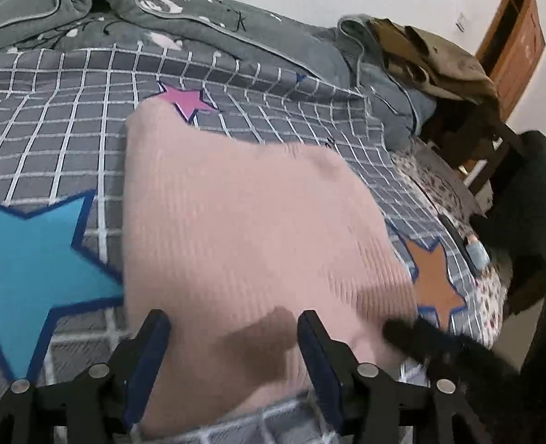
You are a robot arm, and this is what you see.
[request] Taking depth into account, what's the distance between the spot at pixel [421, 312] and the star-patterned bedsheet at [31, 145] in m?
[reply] 0.454
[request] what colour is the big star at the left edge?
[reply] The big star at the left edge is blue with a darker blue border.
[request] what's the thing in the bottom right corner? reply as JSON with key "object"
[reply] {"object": "black robot gripper"}
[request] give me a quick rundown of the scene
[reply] A pink piece of fabric, maybe a garment, lies bunched in the middle of a patterned sheet with stars and a grid of lines. Grey-green fabric is piled along the top, with something brown at the upper right. A black gripper reaches in from the bottom right.
